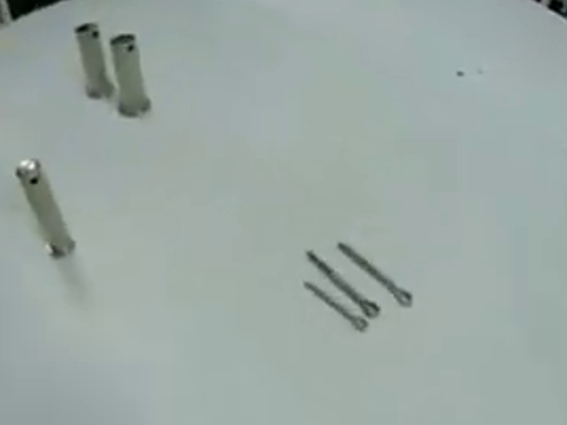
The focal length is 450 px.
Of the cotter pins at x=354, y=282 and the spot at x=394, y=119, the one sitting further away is the spot at x=394, y=119.
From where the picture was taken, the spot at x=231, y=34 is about 44.9 centimetres away.
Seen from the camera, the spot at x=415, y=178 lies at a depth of 31.0 centimetres.
